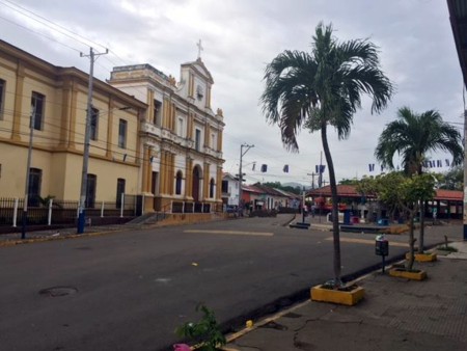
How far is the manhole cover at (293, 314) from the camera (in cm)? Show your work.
Opposite edges: (284, 314), (302, 316)
Physical span ≈ 28.4 cm
Apparent span = √((302 - 284)² + (316 - 314)²) = 18 px
Focal length ≈ 460 px
Depth = focal length · physical span / apparent span = 460 · 28.4 / 18 = 725.8 cm
